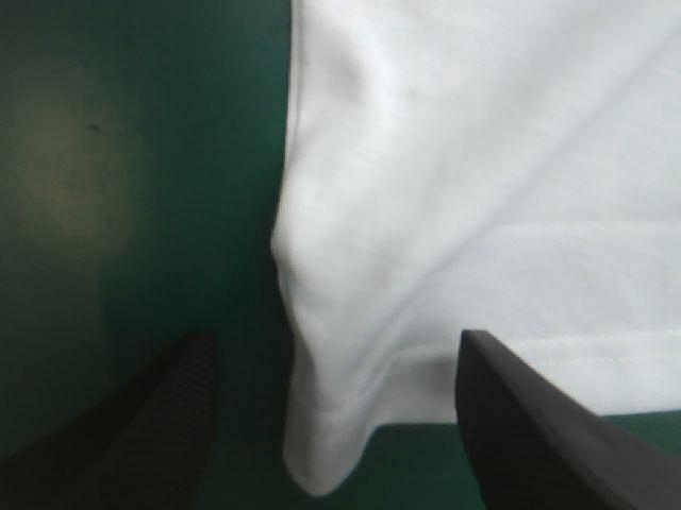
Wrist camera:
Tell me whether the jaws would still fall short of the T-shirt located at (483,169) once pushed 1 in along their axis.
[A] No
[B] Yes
A

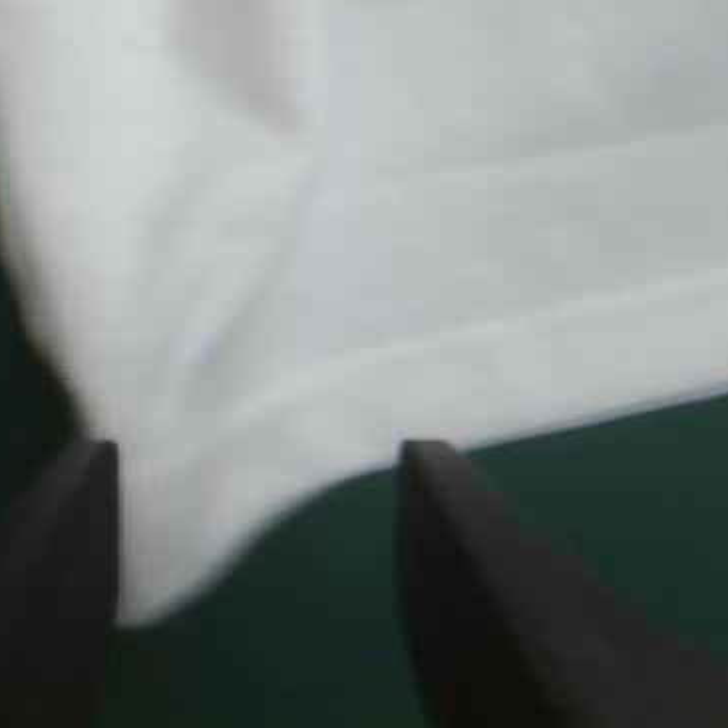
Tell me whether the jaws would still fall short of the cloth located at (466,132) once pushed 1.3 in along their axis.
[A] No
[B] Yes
B

